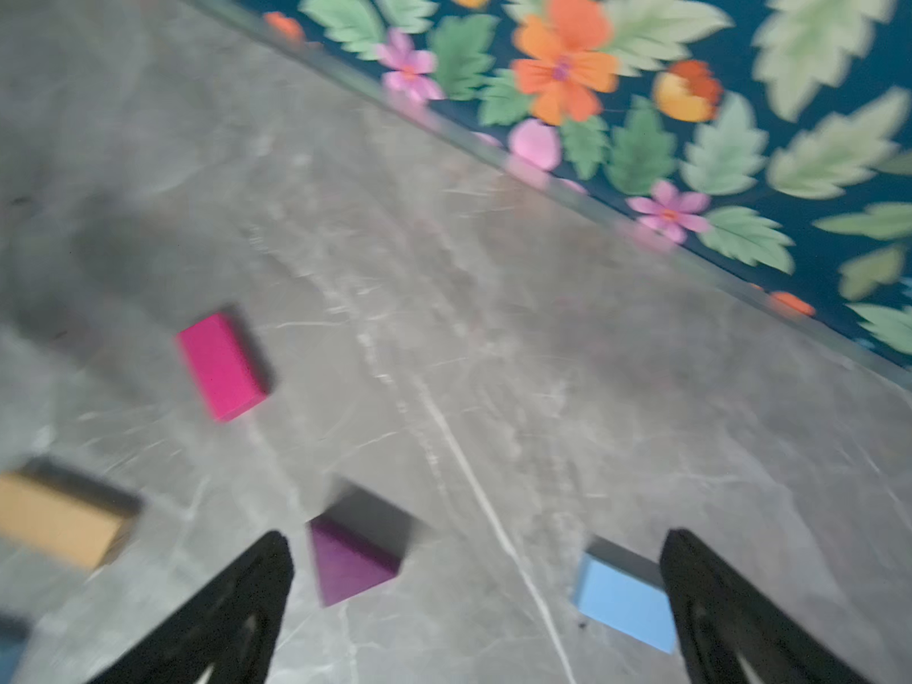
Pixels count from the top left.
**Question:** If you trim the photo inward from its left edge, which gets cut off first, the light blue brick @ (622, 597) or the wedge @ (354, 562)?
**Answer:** The wedge

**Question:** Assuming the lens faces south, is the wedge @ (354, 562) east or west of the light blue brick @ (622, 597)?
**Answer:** East

